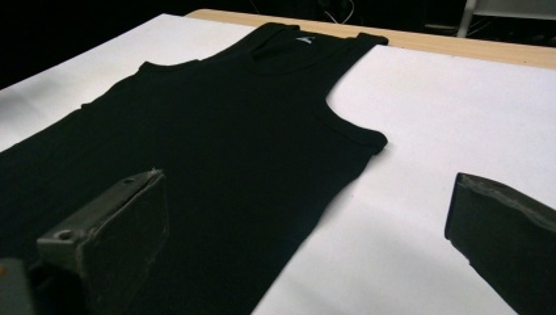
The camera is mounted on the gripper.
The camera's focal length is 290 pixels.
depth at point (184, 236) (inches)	8.4
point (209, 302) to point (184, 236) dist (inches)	2.2
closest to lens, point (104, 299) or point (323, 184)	point (104, 299)
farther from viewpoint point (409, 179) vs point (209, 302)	point (409, 179)
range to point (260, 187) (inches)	9.3
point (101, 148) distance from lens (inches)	12.4
